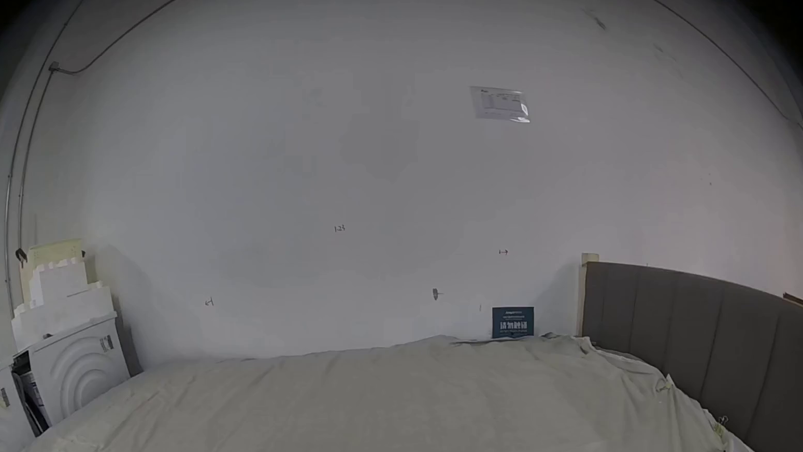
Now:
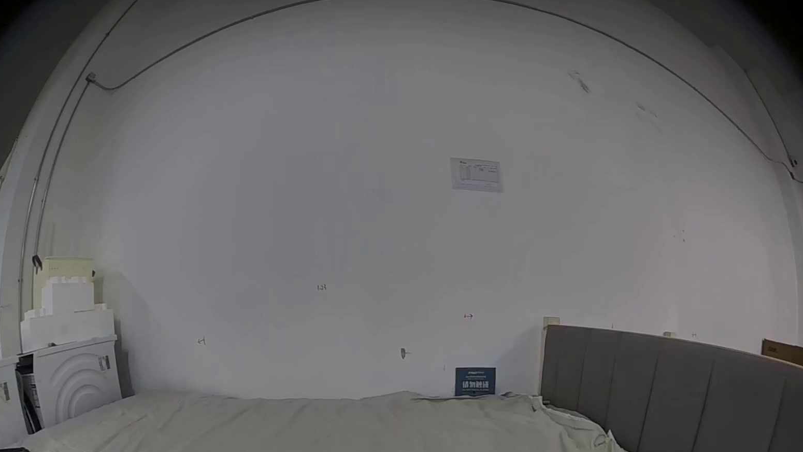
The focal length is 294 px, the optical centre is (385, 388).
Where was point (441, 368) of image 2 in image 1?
[477, 308]
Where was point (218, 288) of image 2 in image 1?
[222, 243]
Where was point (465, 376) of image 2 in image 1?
[502, 316]
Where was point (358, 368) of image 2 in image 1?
[387, 314]
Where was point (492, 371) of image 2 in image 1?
[531, 310]
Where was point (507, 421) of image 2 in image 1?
[561, 364]
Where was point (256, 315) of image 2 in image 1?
[268, 266]
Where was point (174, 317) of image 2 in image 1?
[177, 282]
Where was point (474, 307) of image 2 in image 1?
[509, 242]
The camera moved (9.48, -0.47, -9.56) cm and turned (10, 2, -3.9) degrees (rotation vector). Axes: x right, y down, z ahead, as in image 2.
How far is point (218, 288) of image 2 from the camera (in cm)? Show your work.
Match in image 1: (222, 243)
Lens distortion: too large to triangulate
Depth: about 119.4 cm
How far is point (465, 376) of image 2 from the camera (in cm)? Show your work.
Match in image 1: (502, 316)
Lens distortion: too large to triangulate
Depth: about 122.0 cm
